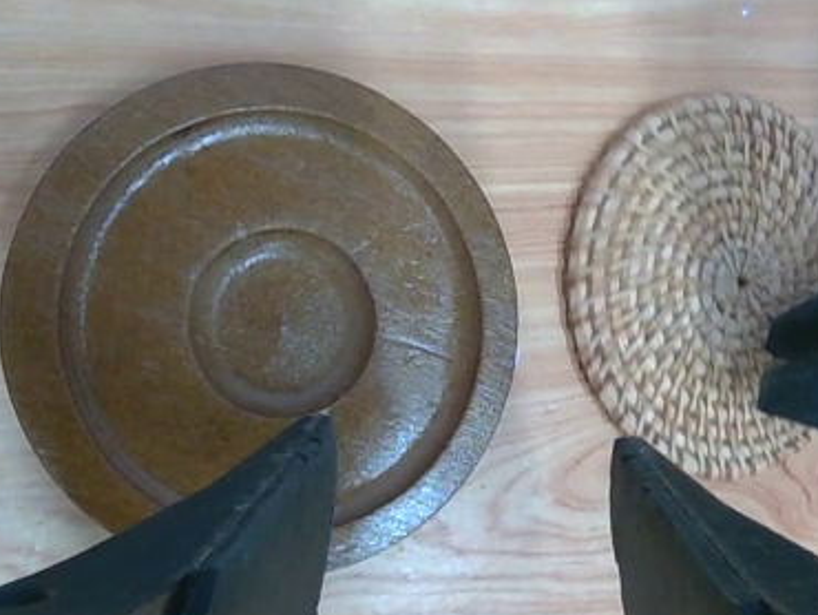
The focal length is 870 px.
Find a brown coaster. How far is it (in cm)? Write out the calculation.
Location: (255, 251)
Edge pixels: (8, 264), (514, 351)
Span in the image = sqrt((514 - 8)^2 + (351 - 264)^2) = 513 px
True span: about 10.9 cm
Depth = focal length * true span / span in the image = 870 * 10.9 / 513 = 18.5 cm
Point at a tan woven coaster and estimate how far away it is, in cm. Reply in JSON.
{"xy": [712, 217], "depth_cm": 23.9}
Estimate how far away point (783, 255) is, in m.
0.249
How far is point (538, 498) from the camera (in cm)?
22.1
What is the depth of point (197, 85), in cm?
17.6
